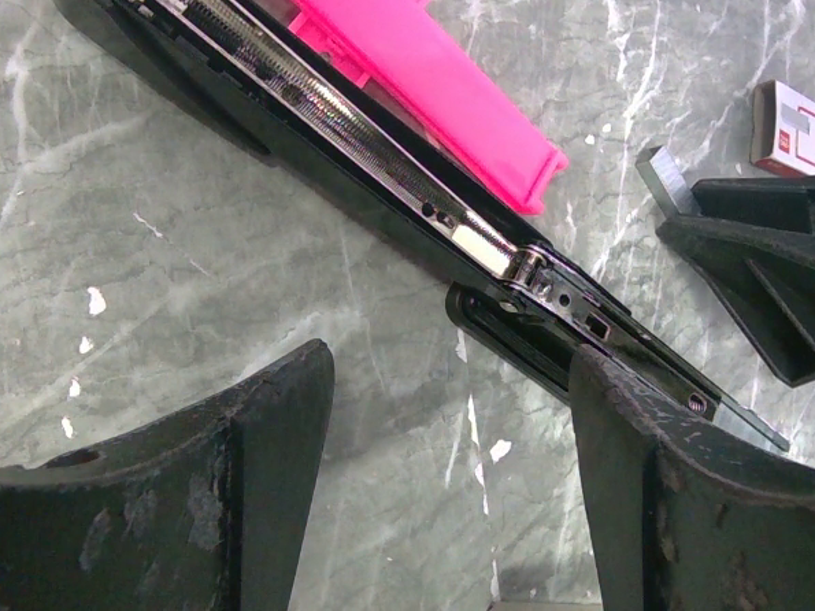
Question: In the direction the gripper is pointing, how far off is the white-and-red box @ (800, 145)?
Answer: 0.154 meters.

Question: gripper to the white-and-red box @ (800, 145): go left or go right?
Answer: Right.

